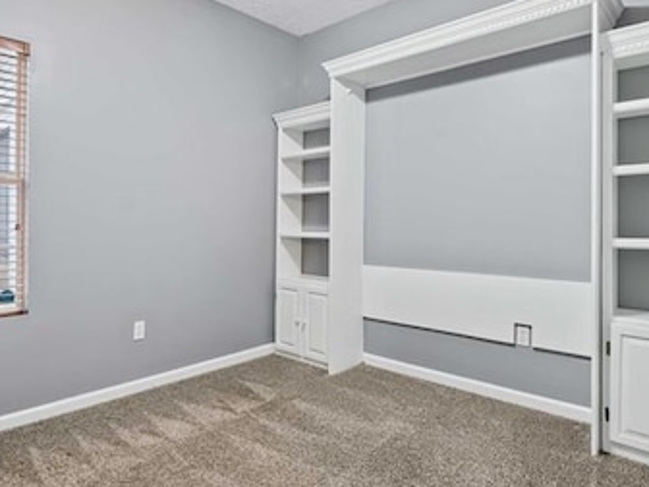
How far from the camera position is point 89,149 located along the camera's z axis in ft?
9.51

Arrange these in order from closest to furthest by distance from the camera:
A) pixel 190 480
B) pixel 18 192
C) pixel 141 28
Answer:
pixel 190 480
pixel 18 192
pixel 141 28

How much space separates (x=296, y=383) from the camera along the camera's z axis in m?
3.38

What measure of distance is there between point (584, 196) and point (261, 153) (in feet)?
7.71

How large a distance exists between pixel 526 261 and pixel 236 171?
2171mm

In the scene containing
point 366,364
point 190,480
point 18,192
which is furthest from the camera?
point 366,364

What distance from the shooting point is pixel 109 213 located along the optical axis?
3.01m

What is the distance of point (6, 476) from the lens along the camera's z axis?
2.14 meters

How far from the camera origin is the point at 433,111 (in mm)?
3417

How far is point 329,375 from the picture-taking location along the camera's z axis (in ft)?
11.6

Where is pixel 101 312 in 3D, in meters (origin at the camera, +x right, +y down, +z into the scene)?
(-1.40, 0.42, 3.00)

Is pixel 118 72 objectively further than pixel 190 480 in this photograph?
Yes

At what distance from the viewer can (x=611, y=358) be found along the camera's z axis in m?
2.46

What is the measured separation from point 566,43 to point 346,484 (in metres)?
2.64

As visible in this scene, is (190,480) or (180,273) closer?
(190,480)

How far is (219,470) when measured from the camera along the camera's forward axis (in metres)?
2.23

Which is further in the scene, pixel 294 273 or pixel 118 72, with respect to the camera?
pixel 294 273

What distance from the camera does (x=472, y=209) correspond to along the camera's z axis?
128 inches

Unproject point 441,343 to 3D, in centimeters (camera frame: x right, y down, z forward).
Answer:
(79, 67, 342)

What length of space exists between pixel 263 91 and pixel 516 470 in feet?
10.4

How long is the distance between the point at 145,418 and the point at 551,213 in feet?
8.61

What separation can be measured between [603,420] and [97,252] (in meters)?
2.92

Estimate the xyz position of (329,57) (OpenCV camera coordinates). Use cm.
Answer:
(2, -158, 406)
